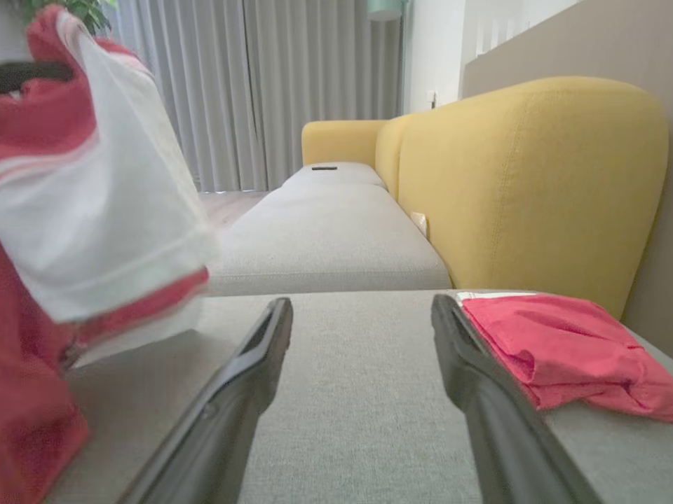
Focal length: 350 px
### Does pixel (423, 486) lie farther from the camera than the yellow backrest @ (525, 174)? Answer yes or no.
No.

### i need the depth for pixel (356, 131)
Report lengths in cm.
Around 287.2 cm.

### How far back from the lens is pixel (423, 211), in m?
Around 1.072 m.

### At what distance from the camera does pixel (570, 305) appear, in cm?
Around 34.3 cm.

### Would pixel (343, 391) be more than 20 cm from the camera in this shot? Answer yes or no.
Yes.

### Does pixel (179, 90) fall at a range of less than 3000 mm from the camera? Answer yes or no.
No.

